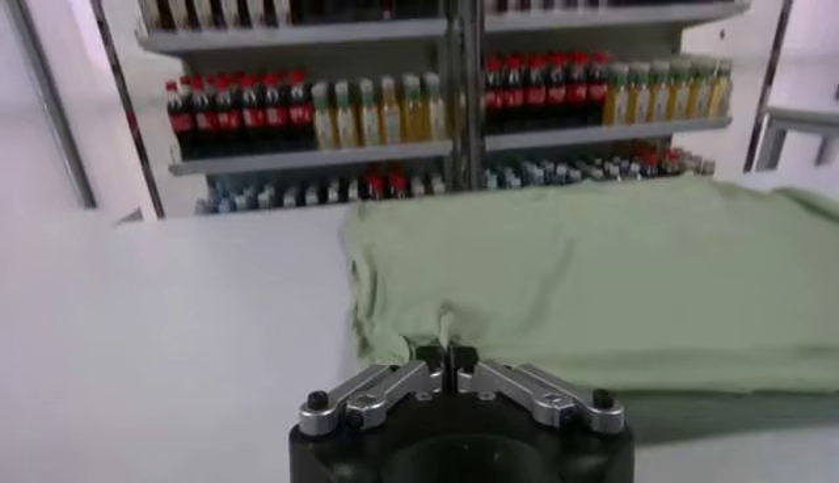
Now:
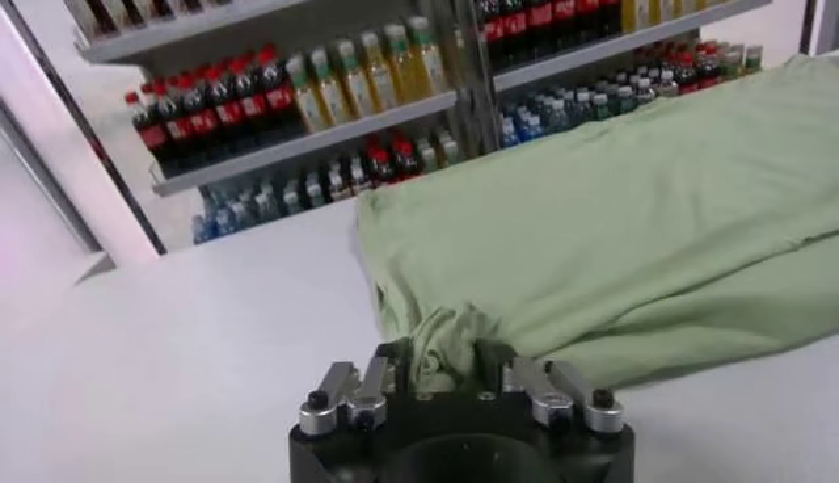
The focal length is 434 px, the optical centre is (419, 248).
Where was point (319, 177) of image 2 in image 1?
[318, 190]
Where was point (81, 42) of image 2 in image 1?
[141, 31]
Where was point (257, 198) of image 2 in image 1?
[259, 196]
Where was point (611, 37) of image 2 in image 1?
[592, 127]
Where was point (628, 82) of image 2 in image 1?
[602, 166]
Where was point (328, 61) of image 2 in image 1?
[349, 93]
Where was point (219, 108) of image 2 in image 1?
[245, 111]
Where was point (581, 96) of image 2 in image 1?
[560, 169]
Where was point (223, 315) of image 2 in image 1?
[235, 262]
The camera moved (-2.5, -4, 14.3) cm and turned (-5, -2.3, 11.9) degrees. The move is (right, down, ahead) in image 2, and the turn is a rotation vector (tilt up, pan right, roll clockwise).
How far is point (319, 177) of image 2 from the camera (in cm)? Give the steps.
Match in image 1: (318, 190)
Lens distortion: small
With the camera's turn undone = (318, 190) rotated by (5, 2.3, -11.9) degrees = (321, 172)
Parallax in y = 172 − 177 = -5 px, too small to triangulate
Depth by eye ≈ 139.2 cm
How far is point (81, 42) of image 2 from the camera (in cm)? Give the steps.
Match in image 1: (141, 31)
Lens distortion: small
With the camera's turn undone = (141, 31) rotated by (5, 2.3, -11.9) degrees = (111, 51)
Parallax in x = 111 − 81 = 30 px
Pixels from centre = 111 − 419 = -308 px
Depth = (focal length × move right − pixels from centre × move ahead) / parallax = (434 × (-2.5) − (-308) × 14.3) / 30 = (-1085 − (-4404.4)) / 30 = 3319.4 / 30 = 110.6 cm
